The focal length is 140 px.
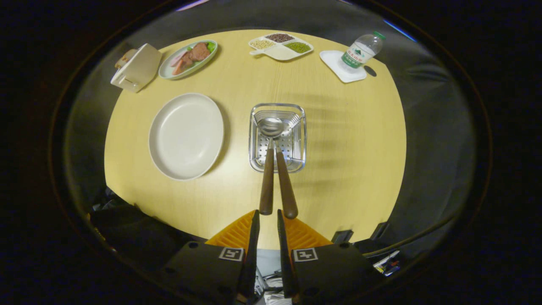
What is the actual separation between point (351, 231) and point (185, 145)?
485 mm

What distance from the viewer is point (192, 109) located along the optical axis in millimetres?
268

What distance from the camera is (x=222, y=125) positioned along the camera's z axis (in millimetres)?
253

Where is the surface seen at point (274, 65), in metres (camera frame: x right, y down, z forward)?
(0.002, -0.277, 0.282)

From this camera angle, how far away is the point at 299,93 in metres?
0.284

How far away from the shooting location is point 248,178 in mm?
278

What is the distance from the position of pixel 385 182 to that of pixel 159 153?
1.990 ft

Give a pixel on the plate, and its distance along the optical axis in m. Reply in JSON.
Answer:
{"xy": [186, 135], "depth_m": 0.269}

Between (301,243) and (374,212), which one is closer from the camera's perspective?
(301,243)

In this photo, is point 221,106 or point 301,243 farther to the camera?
point 221,106

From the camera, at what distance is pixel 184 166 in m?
0.268

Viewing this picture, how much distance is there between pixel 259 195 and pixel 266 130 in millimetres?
154

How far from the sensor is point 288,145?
27.1cm

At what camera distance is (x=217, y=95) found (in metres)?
0.276

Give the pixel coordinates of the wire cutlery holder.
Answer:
[279,140]

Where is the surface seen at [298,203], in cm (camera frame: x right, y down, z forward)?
(5.3, 11.2, 28.1)

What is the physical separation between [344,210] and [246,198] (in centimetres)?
23.7

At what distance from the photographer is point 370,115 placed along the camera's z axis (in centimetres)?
29.1

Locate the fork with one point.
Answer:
(286,187)
